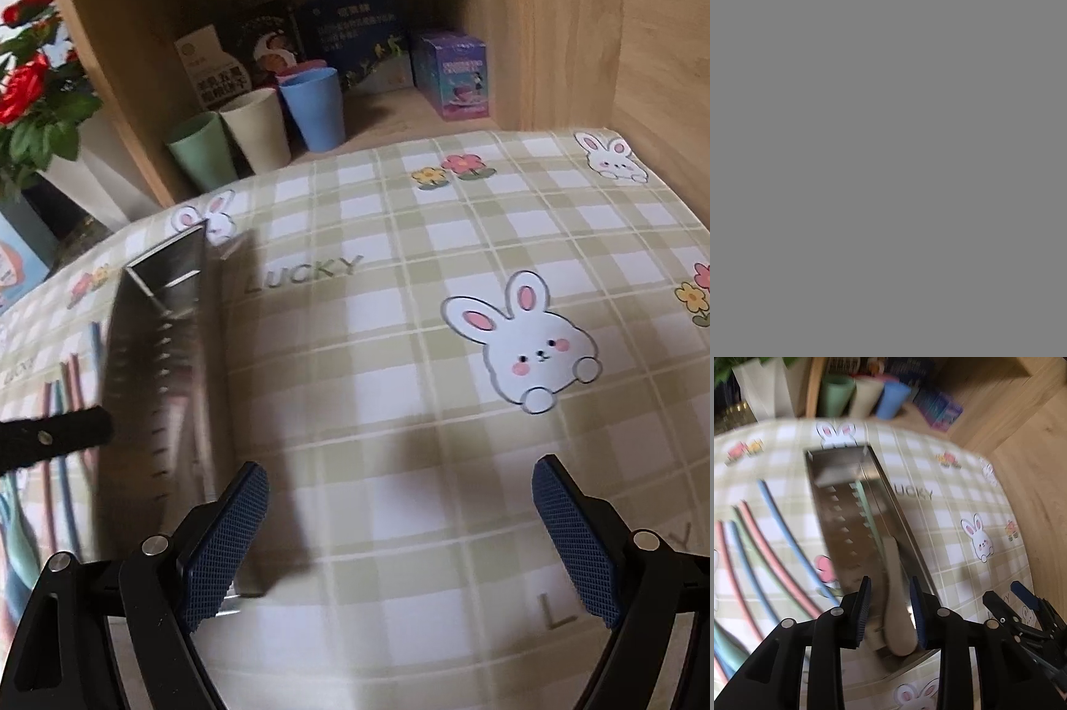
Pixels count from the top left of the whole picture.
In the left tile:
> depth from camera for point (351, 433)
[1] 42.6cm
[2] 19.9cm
[2] 19.9cm
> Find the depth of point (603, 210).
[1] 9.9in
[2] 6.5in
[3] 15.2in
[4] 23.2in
[1] 9.9in
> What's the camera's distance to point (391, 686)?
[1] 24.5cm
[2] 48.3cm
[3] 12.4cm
[3] 12.4cm
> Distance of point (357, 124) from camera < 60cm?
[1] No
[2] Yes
[2] Yes
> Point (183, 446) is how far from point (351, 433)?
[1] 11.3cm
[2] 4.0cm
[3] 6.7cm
[1] 11.3cm
